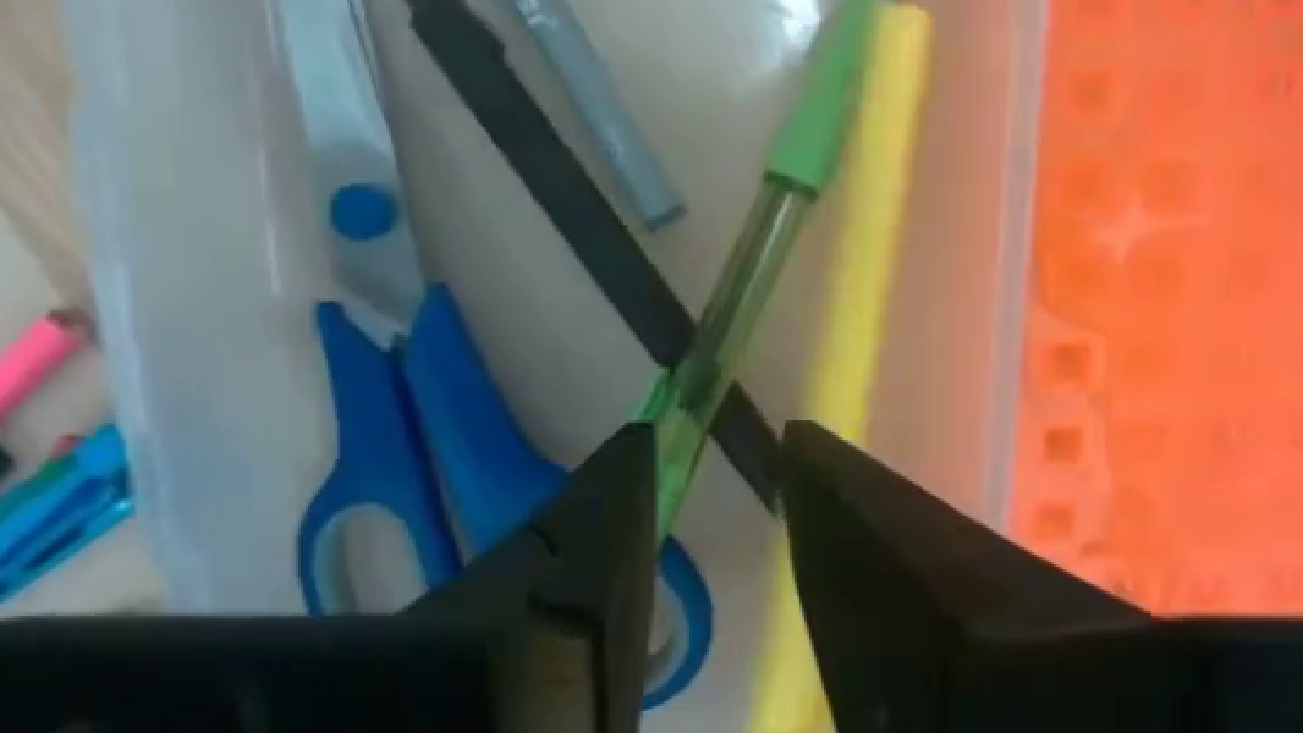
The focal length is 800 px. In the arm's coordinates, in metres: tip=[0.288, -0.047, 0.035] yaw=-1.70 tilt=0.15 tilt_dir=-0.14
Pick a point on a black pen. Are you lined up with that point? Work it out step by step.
Black pen: pixel (558, 204)
Spot straight below the gripper: (707, 395)
Error right in the image ≈ -0.025 m
Error up in the image ≈ 0.031 m
Image right, in the arm's axes = (cos(yaw), sin(yaw)) = (cos(-1.70), sin(-1.70)) = (-0.129, -0.992)
Image up, in the arm's axes = (-sin(yaw), cos(yaw)) = (0.992, -0.129)
Move = error right · image right + error up · image up = -0.025 · (-0.129, -0.992) + 0.031 · (0.992, -0.129) = (0.034, 0.021) m
New position = tip + move = (0.288, -0.047) + (0.034, 0.021) = (0.322, -0.026) m
Distance to move = √(0.034² + 0.021²) = 0.040 m
Lined up (within 0.02 m)? 0.040 ≥ 0.02, so no
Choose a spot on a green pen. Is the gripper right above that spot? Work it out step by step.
Green pen: pixel (778, 240)
Spot straight below the gripper: (707, 395)
Error right in the image ≈ 0.011 m
Error up in the image ≈ 0.026 m
Image right, in the arm's axes = (cos(yaw), sin(yaw)) = (cos(-1.70), sin(-1.70)) = (-0.129, -0.992)
Image up, in the arm's axes = (-sin(yaw), cos(yaw)) = (0.992, -0.129)
Move = error right · image right + error up · image up = 0.011 · (-0.129, -0.992) + 0.026 · (0.992, -0.129) = (0.024, -0.014) m
New position = tip + move = (0.288, -0.047) + (0.024, -0.014) = (0.312, -0.061) m
Distance to move = √(0.024² + (-0.014)²) = 0.028 m
Lined up (within 0.02 m)? 0.028 ≥ 0.02, so no
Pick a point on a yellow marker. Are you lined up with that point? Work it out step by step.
Yellow marker: pixel (851, 313)
Spot straight below the gripper: (707, 395)
Error right in the image ≈ 0.022 m
Error up in the image ≈ 0.015 m
Image right, in the arm's axes = (cos(yaw), sin(yaw)) = (cos(-1.70), sin(-1.70)) = (-0.129, -0.992)
Image up, in the arm's axes = (-sin(yaw), cos(yaw)) = (0.992, -0.129)
Move = error right · image right + error up · image up = 0.022 · (-0.129, -0.992) + 0.015 · (0.992, -0.129) = (0.012, -0.024) m
New position = tip + move = (0.288, -0.047) + (0.012, -0.024) = (0.300, -0.071) m
Distance to move = √(0.012² + (-0.024)²) = 0.027 m
Lined up (within 0.02 m)? 0.027 ≥ 0.02, so no
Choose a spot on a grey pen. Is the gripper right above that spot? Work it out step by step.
Grey pen: pixel (573, 69)
Spot straight below the gripper: (707, 395)
Error right in the image ≈ -0.023 m
Error up in the image ≈ 0.054 m
Image right, in the arm's axes = (cos(yaw), sin(yaw)) = (cos(-1.70), sin(-1.70)) = (-0.129, -0.992)
Image up, in the arm's axes = (-sin(yaw), cos(yaw)) = (0.992, -0.129)
Move = error right · image right + error up · image up = -0.023 · (-0.129, -0.992) + 0.054 · (0.992, -0.129) = (0.057, 0.016) m
New position = tip + move = (0.288, -0.047) + (0.057, 0.016) = (0.345, -0.031) m
Distance to move = √(0.057² + 0.016²) = 0.059 m
Lined up (within 0.02 m)? 0.059 ≥ 0.02, so no
